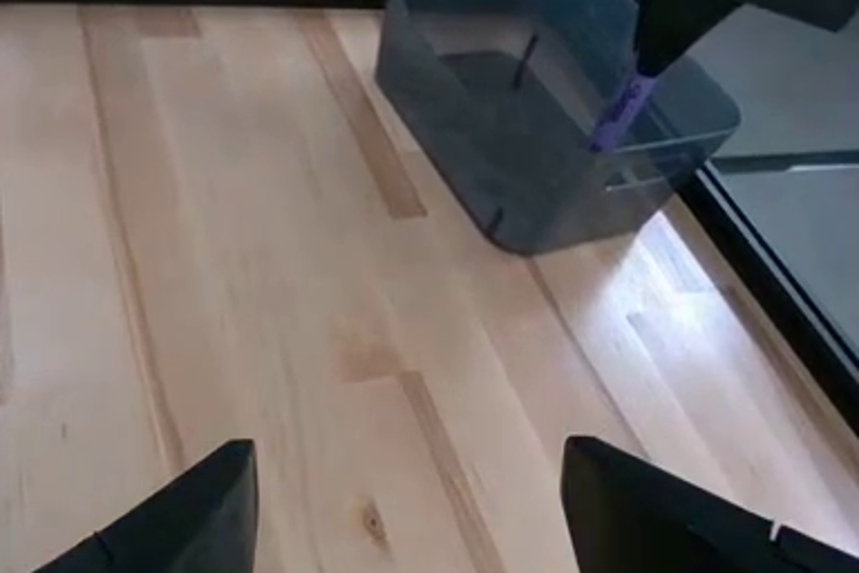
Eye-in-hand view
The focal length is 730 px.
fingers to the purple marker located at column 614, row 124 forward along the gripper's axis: 0.335 m
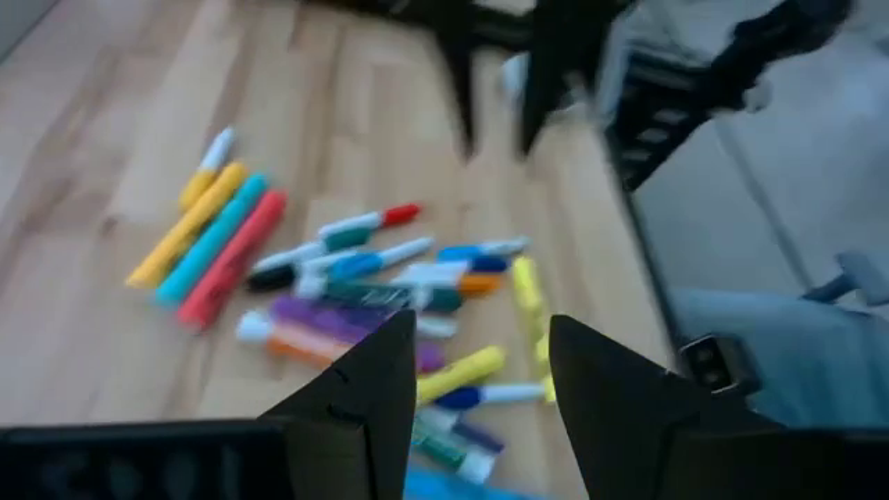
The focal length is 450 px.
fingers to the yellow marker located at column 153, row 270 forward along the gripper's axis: 0.163 m
